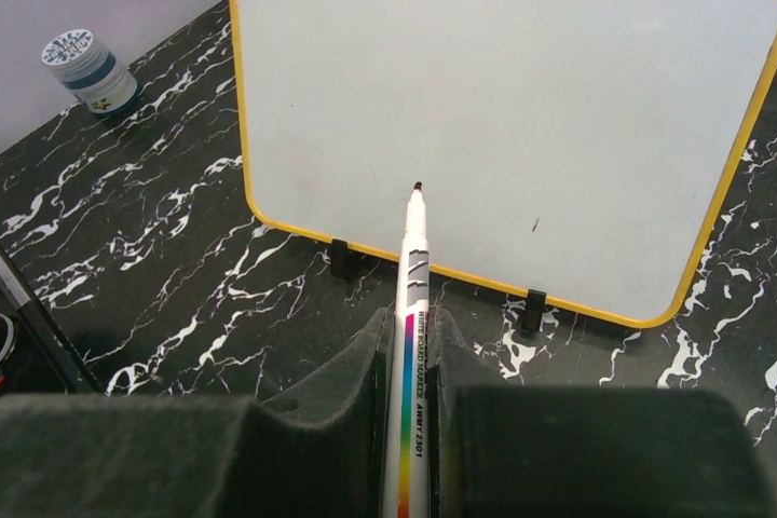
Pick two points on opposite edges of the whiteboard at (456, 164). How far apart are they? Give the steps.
Actual span ~ 34.8 cm
Edges: (245, 164), (735, 164)
Apparent span = 735 - 245 = 490 px
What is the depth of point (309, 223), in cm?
38.7
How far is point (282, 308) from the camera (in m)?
0.40
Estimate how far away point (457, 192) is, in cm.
32.8
